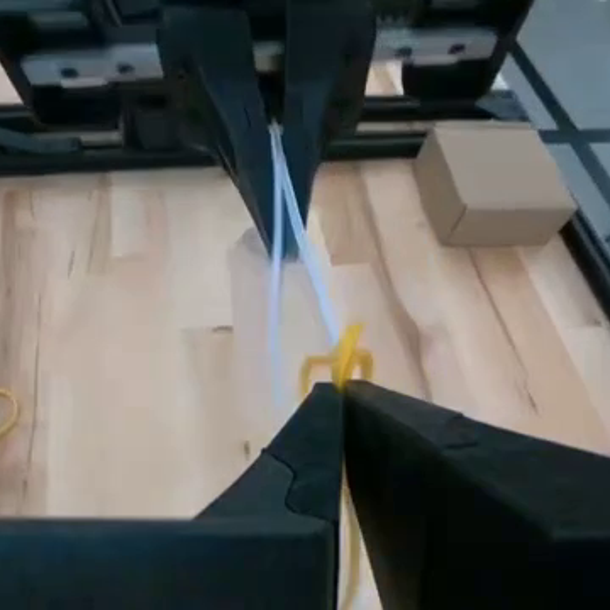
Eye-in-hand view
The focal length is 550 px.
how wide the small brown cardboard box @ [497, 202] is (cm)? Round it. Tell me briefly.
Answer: The small brown cardboard box @ [497, 202] measures 12 cm across.
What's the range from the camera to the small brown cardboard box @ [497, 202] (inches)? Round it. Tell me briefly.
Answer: The estimated depth of the small brown cardboard box @ [497, 202] from the camera is 18 in.
